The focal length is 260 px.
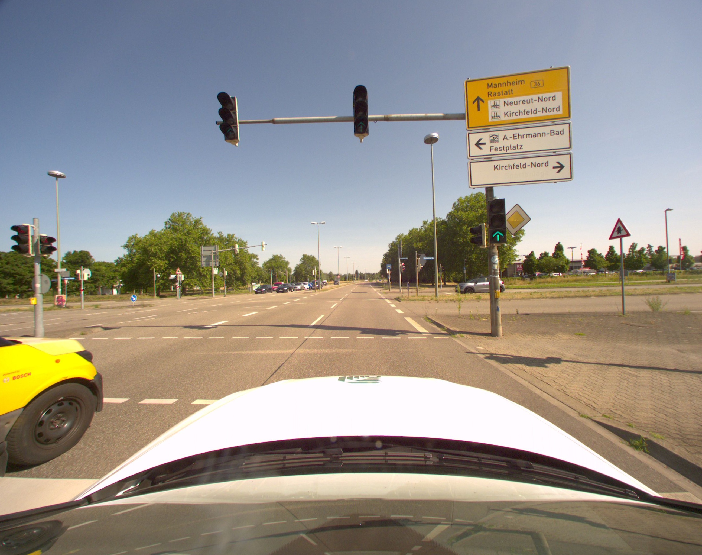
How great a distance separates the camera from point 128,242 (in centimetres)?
5624

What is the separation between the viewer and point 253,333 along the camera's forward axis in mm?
7909

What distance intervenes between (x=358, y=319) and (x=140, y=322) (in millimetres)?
8923

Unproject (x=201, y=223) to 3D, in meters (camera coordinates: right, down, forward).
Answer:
(-32.34, -10.77, 55.05)

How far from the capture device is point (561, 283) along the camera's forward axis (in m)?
38.4

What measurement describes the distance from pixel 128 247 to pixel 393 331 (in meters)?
70.0

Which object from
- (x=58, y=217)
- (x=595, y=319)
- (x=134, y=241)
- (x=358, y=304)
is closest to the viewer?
(x=595, y=319)

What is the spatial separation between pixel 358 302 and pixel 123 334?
508 inches

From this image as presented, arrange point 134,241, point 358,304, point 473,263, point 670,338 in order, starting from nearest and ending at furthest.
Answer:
point 670,338 → point 358,304 → point 473,263 → point 134,241

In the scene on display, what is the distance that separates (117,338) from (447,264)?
44932mm

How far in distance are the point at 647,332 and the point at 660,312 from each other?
526 cm

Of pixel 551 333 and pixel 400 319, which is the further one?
pixel 400 319

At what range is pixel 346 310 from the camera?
13.4 metres

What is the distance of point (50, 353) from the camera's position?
238cm

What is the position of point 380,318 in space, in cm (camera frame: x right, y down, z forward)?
(99, 170, 1077)

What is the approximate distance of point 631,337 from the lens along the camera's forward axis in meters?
6.39

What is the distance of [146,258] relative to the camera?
4698 cm

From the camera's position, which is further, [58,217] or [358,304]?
[58,217]

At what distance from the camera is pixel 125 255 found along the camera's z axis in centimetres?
5625

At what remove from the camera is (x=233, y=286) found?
6410 centimetres

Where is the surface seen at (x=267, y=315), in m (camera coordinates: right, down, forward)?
(-4.04, 1.80, 12.06)

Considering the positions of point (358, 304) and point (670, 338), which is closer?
point (670, 338)

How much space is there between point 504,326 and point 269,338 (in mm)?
6886
